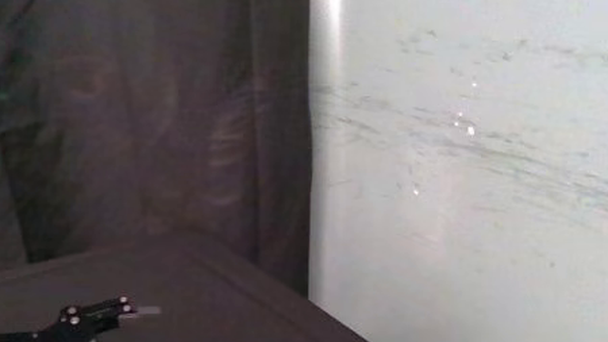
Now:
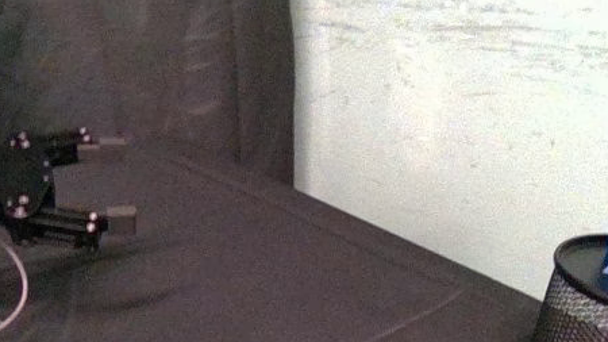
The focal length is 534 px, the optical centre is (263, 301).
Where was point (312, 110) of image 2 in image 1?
[328, 194]
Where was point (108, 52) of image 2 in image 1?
[139, 155]
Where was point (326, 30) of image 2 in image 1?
[343, 125]
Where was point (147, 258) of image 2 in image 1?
out of view
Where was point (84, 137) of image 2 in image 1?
[124, 306]
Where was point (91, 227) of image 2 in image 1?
out of view
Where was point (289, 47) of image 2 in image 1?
[308, 142]
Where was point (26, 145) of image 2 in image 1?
[75, 320]
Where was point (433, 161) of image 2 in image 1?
[441, 260]
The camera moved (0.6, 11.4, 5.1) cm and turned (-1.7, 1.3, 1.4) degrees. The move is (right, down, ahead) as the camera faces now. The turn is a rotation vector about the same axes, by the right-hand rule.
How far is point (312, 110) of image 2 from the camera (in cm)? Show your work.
Match in image 1: (328, 194)
Lens distortion: small
With the camera's turn undone = (328, 194) rotated by (1.7, -1.3, -1.4) degrees = (313, 176)
Disparity in y = 176 - 110 = 66 px
Pixels from centre = 176 - 301 = -125 px
Depth = (focal length * move down - pixels from centre * move ahead) / disparity = (534 * 11.4 - (-125) * 5.1) / 66 = (6087.6 - (-637.5)) / 66 = 6725.1 / 66 = 101.9 cm
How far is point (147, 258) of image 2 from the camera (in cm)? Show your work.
Match in image 1: out of view, so can't triangulate
Depth: about 49.1 cm
